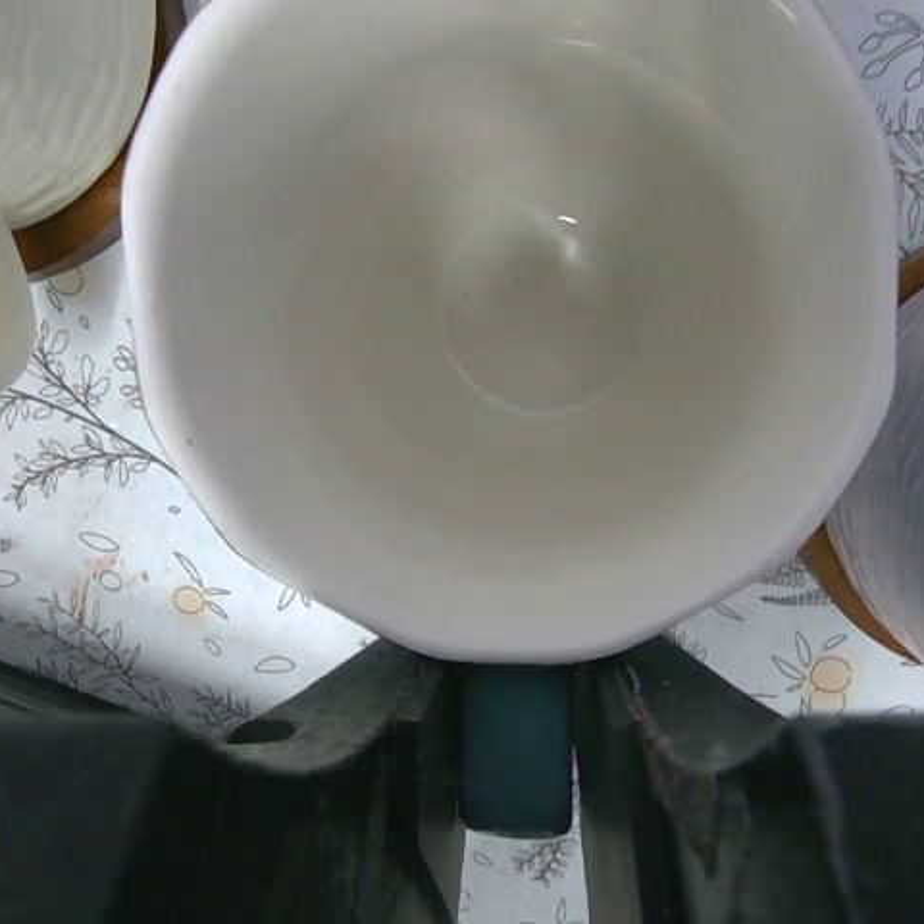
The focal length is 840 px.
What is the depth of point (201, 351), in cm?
9.7
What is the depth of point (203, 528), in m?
0.222
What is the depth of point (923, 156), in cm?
19.2
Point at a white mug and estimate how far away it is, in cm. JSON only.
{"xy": [511, 216], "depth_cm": 14.9}
